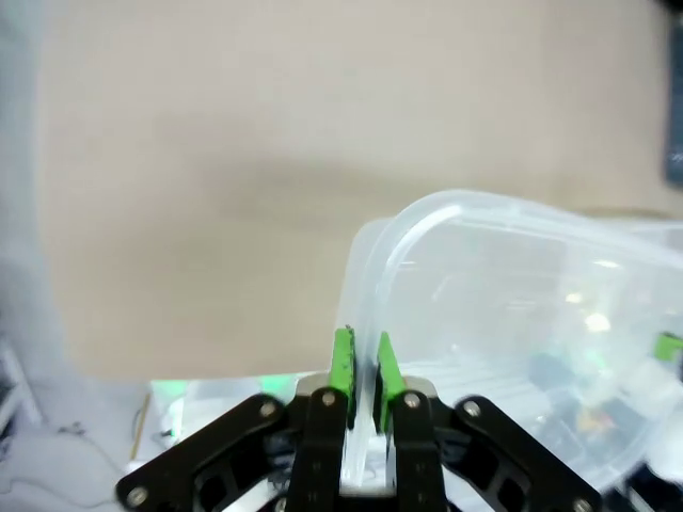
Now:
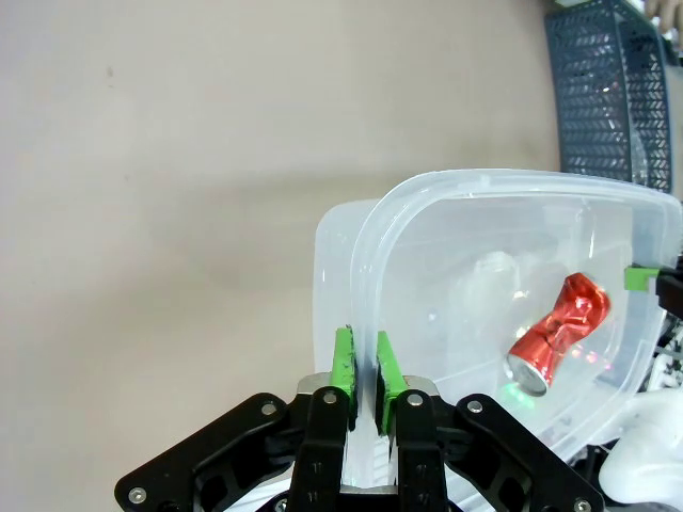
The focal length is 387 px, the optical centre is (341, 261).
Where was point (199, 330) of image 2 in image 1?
[376, 205]
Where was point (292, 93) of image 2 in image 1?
[479, 35]
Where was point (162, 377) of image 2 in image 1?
[334, 240]
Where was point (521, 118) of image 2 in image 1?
[639, 101]
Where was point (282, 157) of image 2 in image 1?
[466, 82]
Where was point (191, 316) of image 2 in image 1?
[373, 192]
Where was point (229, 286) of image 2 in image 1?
[409, 174]
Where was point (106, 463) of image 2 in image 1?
[252, 317]
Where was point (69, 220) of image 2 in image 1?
[287, 90]
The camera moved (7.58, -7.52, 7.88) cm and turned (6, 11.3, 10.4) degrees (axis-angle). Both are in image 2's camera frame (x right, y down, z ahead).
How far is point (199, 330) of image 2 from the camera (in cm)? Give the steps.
Same point in image 1: (376, 205)
Lens distortion: too large to triangulate
Depth ≈ 32.0 cm
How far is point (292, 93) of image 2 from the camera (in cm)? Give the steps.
Same point in image 1: (479, 35)
Lens distortion: too large to triangulate
Depth ≈ 31.9 cm
